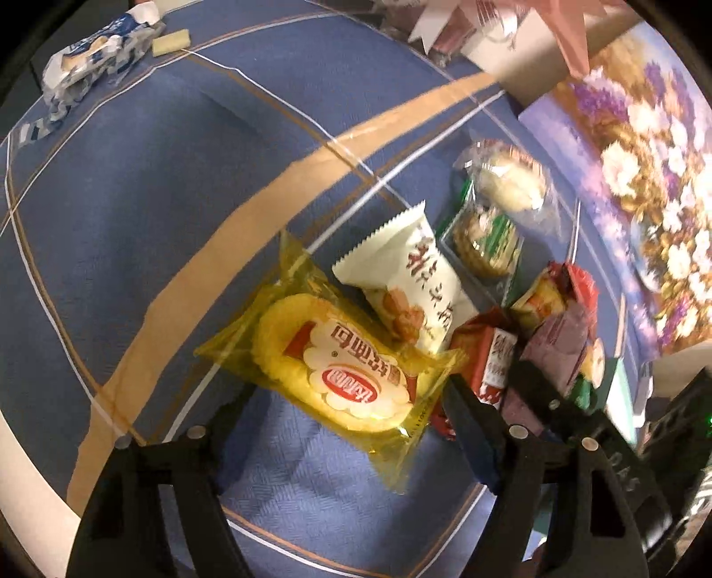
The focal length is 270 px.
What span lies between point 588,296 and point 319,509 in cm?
24.4

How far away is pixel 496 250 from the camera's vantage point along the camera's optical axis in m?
0.165

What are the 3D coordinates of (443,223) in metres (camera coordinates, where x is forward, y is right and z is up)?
(0.177, 0.062, 0.057)

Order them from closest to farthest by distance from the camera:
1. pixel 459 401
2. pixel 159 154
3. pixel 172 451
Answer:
pixel 172 451, pixel 459 401, pixel 159 154

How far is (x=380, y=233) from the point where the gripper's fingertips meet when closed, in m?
0.073

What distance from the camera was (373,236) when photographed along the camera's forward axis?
0.444ft

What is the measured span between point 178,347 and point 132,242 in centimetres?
6.5

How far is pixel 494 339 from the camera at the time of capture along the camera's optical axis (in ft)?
0.444

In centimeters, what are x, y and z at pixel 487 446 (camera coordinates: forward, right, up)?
(6.7, 4.0, -4.2)

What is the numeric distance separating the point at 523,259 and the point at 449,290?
0.116 m

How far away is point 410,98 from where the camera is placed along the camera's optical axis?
19.8 centimetres

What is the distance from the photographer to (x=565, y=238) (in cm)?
24.5

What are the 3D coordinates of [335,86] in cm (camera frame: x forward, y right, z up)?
(17.2, -1.6, 18.2)

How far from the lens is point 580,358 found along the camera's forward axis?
109 millimetres

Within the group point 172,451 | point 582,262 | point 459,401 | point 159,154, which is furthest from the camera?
point 582,262

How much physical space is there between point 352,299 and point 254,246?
59 mm

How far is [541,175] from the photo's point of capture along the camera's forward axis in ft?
0.538

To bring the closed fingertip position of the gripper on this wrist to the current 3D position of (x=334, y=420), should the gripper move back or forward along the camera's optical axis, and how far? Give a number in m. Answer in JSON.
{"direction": "back", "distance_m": 0.030}

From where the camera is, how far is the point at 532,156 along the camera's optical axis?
257 millimetres

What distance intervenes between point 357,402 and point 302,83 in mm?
227

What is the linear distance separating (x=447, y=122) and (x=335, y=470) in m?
0.292

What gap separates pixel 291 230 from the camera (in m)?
0.141

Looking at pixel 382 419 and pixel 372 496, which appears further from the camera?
pixel 372 496

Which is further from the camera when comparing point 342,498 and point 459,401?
point 342,498

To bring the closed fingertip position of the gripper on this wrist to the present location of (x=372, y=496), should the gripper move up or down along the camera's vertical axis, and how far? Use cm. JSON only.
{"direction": "down", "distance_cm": 7.7}

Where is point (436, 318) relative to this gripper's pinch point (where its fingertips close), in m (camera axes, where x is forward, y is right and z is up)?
(0.010, 0.044, 0.028)

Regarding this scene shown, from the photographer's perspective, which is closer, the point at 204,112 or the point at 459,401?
the point at 459,401
